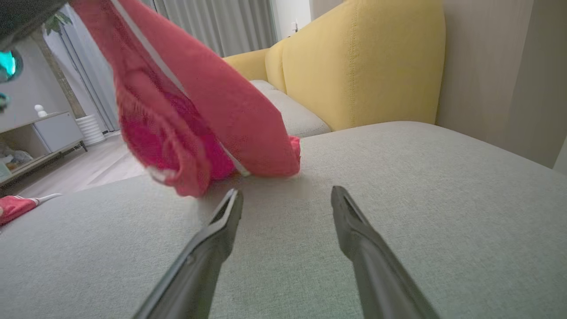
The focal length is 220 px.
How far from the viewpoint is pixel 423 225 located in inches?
8.95

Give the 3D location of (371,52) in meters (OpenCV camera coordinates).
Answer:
(0.232, -0.329, 0.569)

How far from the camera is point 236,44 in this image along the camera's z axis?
10.935 feet

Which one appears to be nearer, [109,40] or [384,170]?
[109,40]

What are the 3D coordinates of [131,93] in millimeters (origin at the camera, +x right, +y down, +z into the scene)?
(-147, -81, 206)

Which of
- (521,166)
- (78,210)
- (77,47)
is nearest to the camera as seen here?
(521,166)

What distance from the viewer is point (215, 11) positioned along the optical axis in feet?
10.203

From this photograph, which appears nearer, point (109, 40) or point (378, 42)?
point (109, 40)

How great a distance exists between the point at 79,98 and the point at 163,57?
413.8 cm

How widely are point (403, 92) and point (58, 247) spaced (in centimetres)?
82.2

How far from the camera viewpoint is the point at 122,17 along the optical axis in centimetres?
17.6

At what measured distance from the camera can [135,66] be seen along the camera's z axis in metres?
0.200

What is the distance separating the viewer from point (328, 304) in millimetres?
180

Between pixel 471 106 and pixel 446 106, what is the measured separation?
7.7 centimetres

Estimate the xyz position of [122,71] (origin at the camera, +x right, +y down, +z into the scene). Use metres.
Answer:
(-0.150, -0.098, 0.198)

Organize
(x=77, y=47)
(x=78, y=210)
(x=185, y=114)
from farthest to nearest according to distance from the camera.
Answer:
(x=77, y=47) > (x=78, y=210) > (x=185, y=114)

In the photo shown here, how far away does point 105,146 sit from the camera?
2.671 meters

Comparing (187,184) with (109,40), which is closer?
(109,40)

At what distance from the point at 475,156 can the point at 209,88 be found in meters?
0.390

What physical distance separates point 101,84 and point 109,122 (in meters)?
0.583

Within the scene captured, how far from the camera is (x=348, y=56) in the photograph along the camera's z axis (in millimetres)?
591

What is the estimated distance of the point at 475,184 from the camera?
269mm

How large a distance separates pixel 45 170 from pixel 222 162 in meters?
3.124
